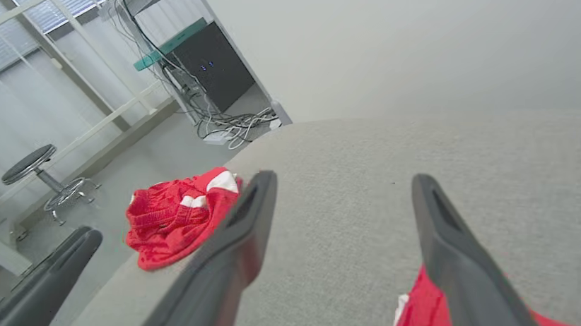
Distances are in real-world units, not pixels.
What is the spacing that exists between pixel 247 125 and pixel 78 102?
2.051m

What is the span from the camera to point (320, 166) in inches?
17.30

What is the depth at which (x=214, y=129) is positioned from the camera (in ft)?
7.770

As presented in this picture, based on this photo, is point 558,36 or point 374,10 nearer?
point 558,36

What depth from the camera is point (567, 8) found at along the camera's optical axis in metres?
0.431

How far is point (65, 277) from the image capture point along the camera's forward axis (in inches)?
8.43

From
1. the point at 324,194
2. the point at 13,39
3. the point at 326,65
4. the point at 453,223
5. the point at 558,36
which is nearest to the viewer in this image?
the point at 453,223

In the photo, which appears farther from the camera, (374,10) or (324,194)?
(374,10)

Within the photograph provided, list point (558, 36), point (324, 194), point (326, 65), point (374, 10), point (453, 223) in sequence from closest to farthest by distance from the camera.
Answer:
point (453, 223) → point (324, 194) → point (558, 36) → point (374, 10) → point (326, 65)

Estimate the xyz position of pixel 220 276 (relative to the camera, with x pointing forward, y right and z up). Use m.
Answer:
(0.075, -0.014, -0.024)

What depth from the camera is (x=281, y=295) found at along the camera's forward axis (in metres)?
0.298

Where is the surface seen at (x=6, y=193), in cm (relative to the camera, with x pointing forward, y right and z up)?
(318.2, -232.6, -25.4)

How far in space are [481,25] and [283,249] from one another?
496mm

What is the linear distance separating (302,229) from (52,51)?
3614mm

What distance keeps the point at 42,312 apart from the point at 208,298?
0.610 ft

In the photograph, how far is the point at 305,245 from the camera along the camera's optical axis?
33.0 centimetres

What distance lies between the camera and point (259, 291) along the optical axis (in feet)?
1.040

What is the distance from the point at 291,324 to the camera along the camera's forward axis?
269 millimetres

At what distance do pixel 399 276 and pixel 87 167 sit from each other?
3.502 m

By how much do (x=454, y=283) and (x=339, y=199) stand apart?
0.943 feet

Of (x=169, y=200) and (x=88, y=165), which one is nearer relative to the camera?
(x=169, y=200)

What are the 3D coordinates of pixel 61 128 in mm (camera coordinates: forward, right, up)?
(3324, -1976, 307)

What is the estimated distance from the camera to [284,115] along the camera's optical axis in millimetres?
1172
